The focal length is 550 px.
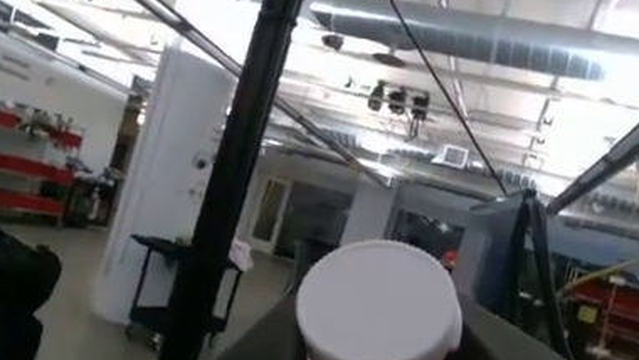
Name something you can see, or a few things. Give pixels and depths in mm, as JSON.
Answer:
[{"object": "white cap", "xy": [377, 305], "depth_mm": 86}]

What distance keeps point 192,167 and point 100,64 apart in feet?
6.081

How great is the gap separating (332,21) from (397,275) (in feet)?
12.287

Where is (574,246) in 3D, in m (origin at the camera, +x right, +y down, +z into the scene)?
(2.289, 0.602, 4.865)

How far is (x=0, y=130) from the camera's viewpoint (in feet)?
16.646

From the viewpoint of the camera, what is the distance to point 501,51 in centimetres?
333.4

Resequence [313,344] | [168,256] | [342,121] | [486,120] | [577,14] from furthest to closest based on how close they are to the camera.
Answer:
1. [342,121]
2. [486,120]
3. [168,256]
4. [577,14]
5. [313,344]

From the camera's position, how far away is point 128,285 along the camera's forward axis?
4.269 m

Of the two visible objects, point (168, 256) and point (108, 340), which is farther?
point (168, 256)

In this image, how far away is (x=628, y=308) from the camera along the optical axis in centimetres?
465.1

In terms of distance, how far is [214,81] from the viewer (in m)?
4.580

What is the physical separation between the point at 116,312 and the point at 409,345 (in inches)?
180.96

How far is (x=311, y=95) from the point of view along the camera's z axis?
16.838ft

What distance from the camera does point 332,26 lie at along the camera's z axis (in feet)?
12.177

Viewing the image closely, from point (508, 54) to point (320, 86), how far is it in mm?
2026

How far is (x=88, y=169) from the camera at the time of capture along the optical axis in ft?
17.993

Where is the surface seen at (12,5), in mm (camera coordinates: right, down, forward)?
(-2864, -1616, 5140)

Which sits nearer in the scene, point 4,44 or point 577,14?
point 577,14
